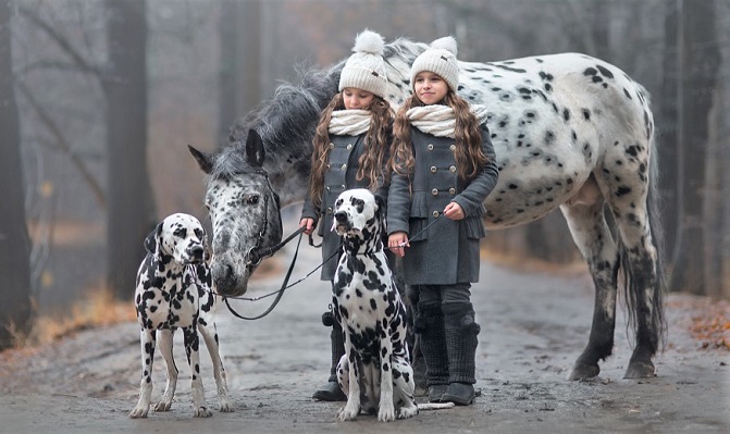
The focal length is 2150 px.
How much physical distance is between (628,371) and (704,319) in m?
6.90

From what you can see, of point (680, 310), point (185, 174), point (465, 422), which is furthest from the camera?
point (185, 174)

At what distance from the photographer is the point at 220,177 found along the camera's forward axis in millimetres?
12898

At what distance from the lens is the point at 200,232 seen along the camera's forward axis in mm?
11398

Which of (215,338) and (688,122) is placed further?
(688,122)

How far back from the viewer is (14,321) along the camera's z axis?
2077cm

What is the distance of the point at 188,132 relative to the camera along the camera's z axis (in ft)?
252

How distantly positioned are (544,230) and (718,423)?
3368 centimetres

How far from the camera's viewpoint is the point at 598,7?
38031 mm

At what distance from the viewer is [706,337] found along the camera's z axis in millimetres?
19719

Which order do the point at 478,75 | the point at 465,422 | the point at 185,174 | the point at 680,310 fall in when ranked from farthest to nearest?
the point at 185,174, the point at 680,310, the point at 478,75, the point at 465,422

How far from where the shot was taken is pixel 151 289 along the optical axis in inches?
454

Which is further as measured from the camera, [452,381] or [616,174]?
[616,174]

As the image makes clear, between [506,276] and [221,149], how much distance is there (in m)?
26.3

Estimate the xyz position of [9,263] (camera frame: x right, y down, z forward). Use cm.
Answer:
(-344, 45, 2081)

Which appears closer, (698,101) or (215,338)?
(215,338)

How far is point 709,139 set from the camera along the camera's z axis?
28.5 metres

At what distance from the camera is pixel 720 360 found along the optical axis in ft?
55.0

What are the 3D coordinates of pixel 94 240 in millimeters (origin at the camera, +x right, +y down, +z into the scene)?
(-8097, 715, 64250)

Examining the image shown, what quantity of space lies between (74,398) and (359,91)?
2.69 m

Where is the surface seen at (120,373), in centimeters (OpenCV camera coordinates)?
(-207, 133, 1820)

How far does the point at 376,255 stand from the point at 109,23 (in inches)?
682

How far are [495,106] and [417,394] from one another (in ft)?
7.47
